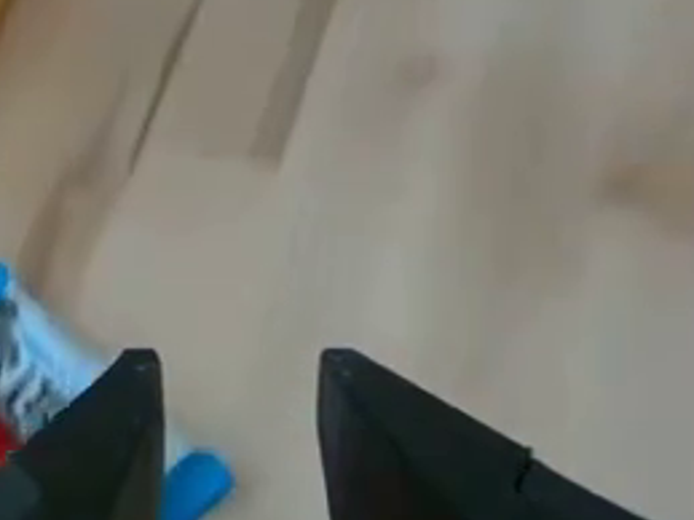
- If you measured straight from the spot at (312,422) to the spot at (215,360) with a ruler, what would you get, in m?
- Approximately 0.031 meters
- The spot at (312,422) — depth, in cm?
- Approximately 23.2 centimeters
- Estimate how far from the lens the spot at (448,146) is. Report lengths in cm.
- Approximately 26.8 centimeters
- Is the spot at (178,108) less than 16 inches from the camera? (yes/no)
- Yes
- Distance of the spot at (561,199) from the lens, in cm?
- Approximately 26.2 centimeters
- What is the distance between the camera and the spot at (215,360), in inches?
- Approximately 9.4 inches
